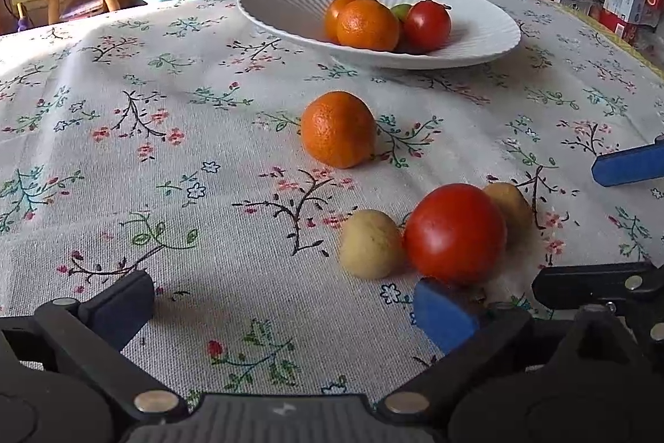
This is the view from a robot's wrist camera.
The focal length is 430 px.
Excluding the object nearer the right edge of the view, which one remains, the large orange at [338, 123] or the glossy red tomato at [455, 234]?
the large orange
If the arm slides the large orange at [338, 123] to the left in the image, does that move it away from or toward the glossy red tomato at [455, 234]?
away from
